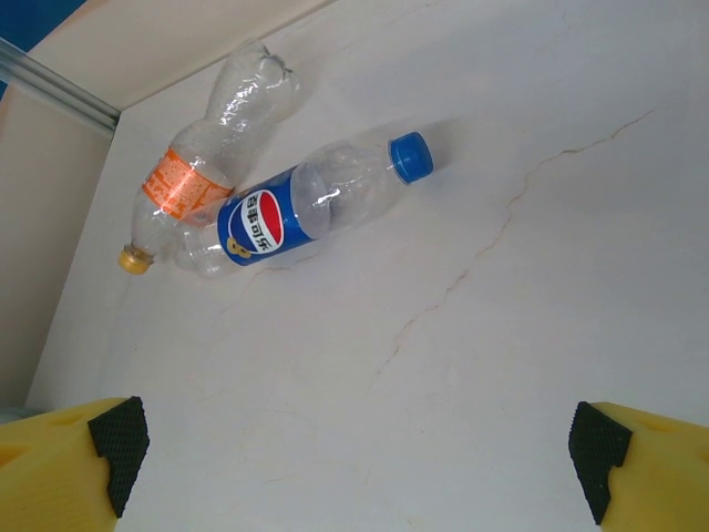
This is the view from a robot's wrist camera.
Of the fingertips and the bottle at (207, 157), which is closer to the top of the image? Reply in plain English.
The bottle at (207, 157) is closer to the top edge than the fingertips.
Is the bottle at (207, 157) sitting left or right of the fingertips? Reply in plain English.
My answer: left.
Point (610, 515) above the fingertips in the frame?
No.
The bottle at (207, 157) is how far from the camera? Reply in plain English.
Close to 40.2 centimeters.
